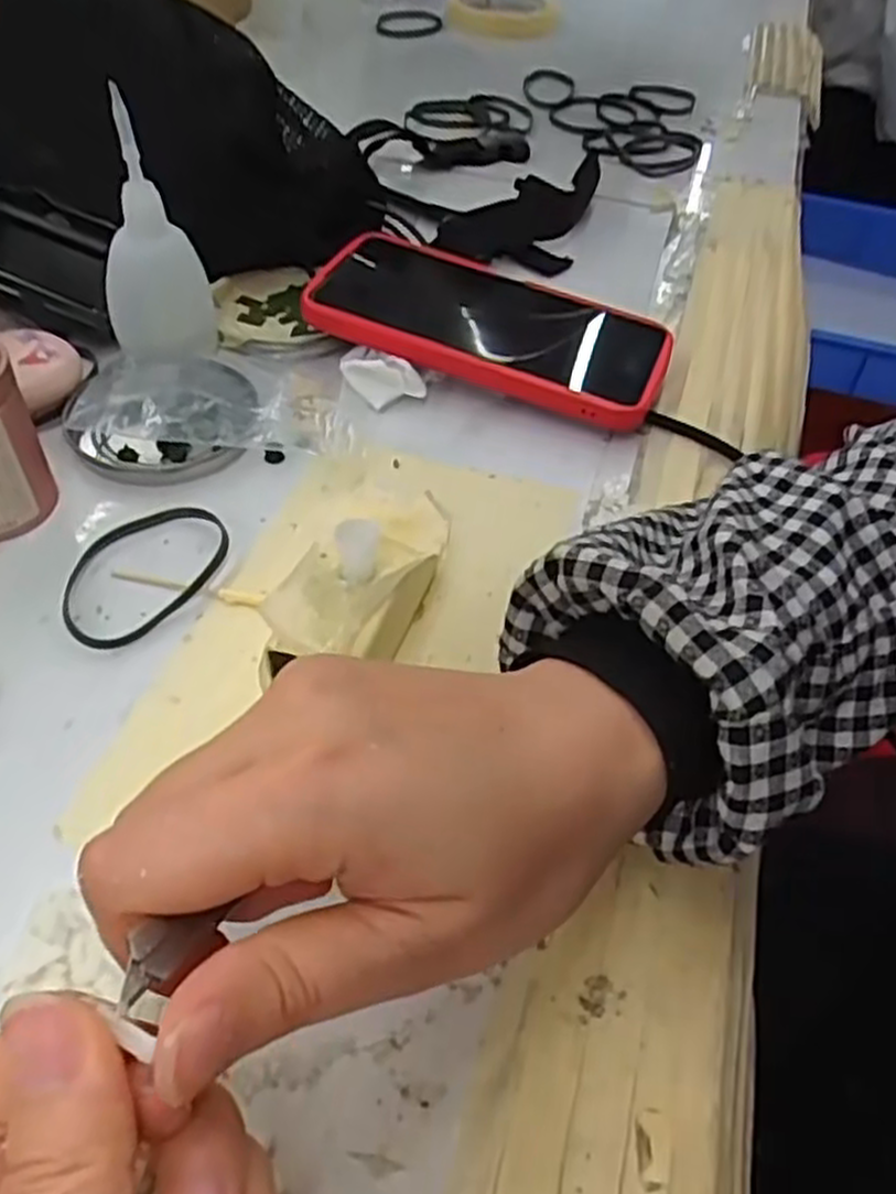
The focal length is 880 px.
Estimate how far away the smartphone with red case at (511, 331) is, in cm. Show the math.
Edges: (314, 272), (661, 385)
Real size ~ 17.4 cm
Size in pixels = sqrt((661 - 314)**2 + (385 - 272)**2) = 365 px
Distance from the camera = focal length * real size / size in pixels = 880 * 17.4 / 365 = 42.0 cm
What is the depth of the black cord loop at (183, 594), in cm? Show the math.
Edges: (68, 632), (216, 515)
Real size ~ 6.9 cm
Size in pixels = sqrt((216 - 68)**2 + (632 - 515)**2) = 189 px
Distance from the camera = focal length * real size / size in pixels = 880 * 6.9 / 189 = 32.1 cm
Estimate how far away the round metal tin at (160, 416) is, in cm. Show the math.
Edges: (64, 413), (255, 418)
Real size ~ 8.2 cm
Size in pixels = sqrt((255 - 64)**2 + (418 - 413)**2) = 191 px
Distance from the camera = focal length * real size / size in pixels = 880 * 8.2 / 191 = 37.8 cm
